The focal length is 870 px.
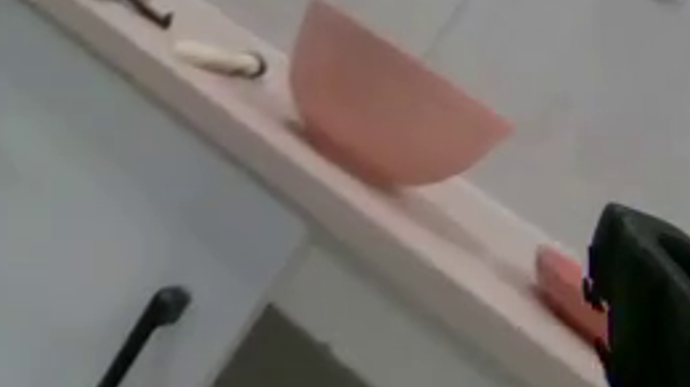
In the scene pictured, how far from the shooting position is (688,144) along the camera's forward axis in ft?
3.068

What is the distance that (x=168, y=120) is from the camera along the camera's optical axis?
1.500 feet

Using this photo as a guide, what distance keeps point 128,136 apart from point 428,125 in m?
0.162

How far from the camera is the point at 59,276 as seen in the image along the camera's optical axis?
48.2cm

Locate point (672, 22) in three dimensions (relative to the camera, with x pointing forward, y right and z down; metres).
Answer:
(0.948, 0.323, -0.171)

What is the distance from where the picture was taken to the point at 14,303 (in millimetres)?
494

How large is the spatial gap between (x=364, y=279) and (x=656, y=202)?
59.9cm

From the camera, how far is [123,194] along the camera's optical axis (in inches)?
18.43

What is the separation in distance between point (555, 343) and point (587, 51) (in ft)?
2.101

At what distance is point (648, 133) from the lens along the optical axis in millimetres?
949

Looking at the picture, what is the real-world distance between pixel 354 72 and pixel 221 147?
8.7 cm

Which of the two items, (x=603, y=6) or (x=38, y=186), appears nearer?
(x=38, y=186)

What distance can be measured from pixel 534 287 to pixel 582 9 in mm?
531

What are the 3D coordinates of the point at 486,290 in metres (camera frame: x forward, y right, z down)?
(0.414, 0.063, 0.046)

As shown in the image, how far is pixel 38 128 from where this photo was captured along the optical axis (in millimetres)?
492

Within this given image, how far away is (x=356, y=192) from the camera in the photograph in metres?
0.447

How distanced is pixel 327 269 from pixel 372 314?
3.1cm

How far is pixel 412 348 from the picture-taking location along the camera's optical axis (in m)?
0.402

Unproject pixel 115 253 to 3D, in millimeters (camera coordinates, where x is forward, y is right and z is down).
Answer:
(468, -129, 33)
